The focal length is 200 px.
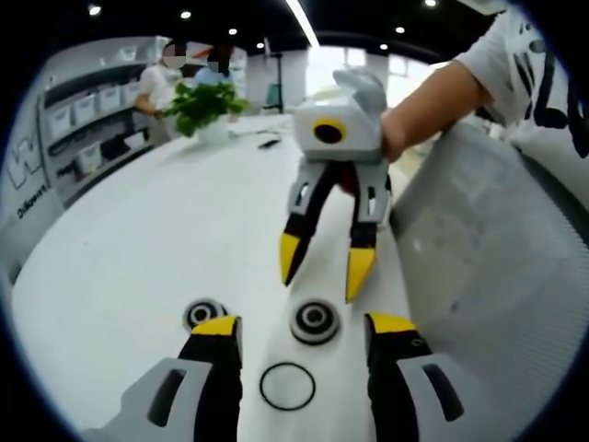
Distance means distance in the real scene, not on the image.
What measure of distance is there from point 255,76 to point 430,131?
526.6 centimetres

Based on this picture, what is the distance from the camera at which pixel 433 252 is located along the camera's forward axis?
0.209m

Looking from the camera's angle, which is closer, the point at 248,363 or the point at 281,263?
the point at 248,363

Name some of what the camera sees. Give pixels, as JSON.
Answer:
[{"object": "loose rubber ring", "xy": [287, 364]}]

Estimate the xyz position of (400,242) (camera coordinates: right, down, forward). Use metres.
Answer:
(0.157, 0.025, 0.278)

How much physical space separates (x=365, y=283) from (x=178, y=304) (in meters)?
0.206

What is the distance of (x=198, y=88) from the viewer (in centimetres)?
54.7

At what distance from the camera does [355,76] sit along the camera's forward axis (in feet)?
0.389

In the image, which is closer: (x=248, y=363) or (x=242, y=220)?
(x=248, y=363)

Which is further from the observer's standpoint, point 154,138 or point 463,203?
point 154,138

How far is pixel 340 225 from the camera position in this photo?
28.2 cm

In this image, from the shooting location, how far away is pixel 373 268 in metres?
0.215

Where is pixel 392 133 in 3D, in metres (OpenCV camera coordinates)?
(0.110, -0.112, 0.197)

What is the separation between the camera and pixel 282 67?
152.18 inches

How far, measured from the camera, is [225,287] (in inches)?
7.61

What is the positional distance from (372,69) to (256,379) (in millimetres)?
5487

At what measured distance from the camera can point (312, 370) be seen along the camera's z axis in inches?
5.04

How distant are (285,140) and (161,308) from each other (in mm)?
703
